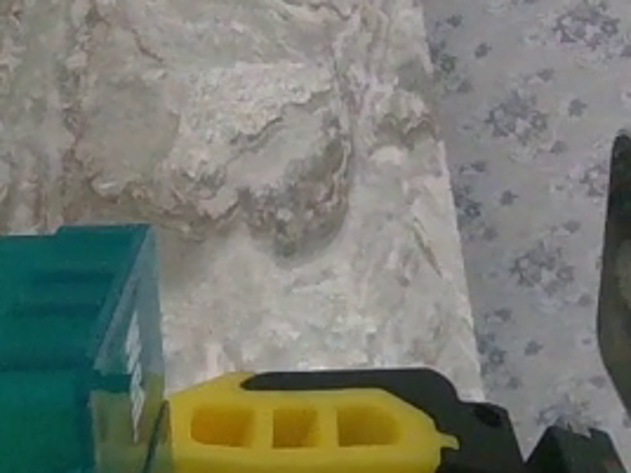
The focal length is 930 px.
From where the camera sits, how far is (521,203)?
69.7cm

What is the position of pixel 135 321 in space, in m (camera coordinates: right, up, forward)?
(-0.022, -0.010, 0.118)

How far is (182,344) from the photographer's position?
39.7 cm

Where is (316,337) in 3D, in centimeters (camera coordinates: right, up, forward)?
(0.1, -5.1, 48.1)

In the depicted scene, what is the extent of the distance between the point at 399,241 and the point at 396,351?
68 mm

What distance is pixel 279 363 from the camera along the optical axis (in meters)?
0.453

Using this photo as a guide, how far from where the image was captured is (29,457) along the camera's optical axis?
0.334 ft

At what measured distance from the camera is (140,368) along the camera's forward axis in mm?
121

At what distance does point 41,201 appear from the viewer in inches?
13.45

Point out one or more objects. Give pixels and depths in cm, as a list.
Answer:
- organiser [57, 441]: 10.1 cm

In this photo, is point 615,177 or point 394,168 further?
point 394,168

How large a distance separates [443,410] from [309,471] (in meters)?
0.027

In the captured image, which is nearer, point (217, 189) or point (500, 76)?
point (217, 189)

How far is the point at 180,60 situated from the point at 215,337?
0.407 ft

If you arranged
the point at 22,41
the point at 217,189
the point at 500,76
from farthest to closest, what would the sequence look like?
1. the point at 500,76
2. the point at 217,189
3. the point at 22,41

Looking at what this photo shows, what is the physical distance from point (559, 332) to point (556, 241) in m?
0.069

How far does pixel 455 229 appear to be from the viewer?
2.107ft

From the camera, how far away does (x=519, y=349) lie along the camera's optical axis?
0.711 metres
